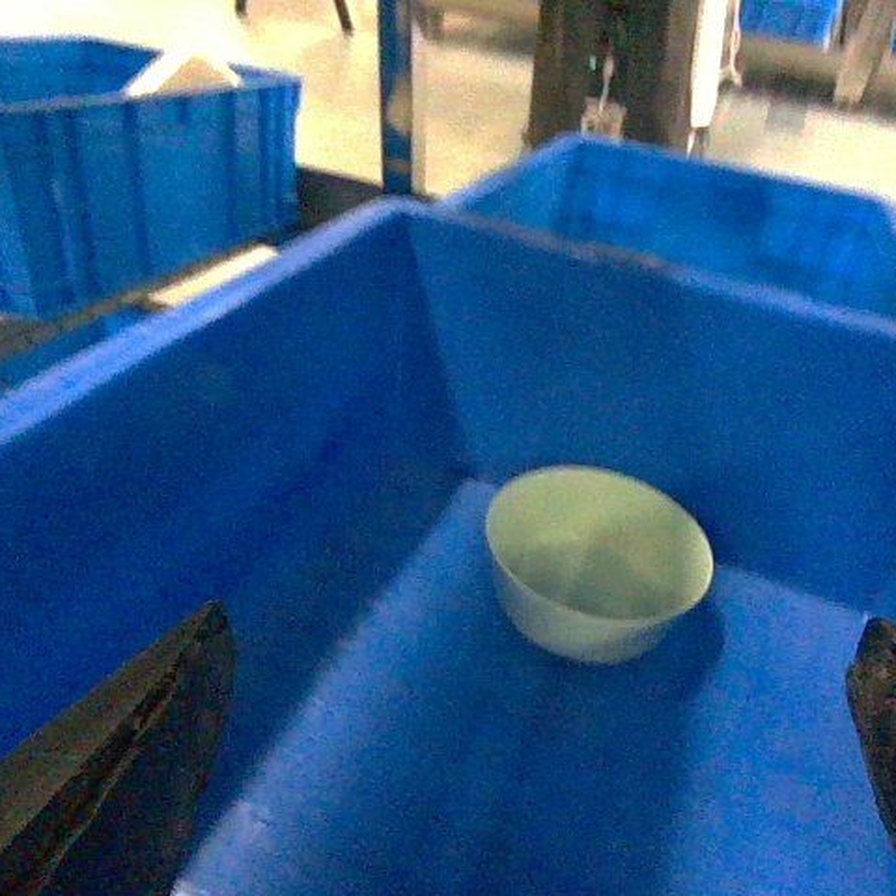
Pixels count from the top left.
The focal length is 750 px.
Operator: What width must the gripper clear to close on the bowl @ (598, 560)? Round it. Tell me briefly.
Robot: roughly 12 centimetres
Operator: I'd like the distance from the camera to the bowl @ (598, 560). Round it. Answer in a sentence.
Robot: It's 45 centimetres away.
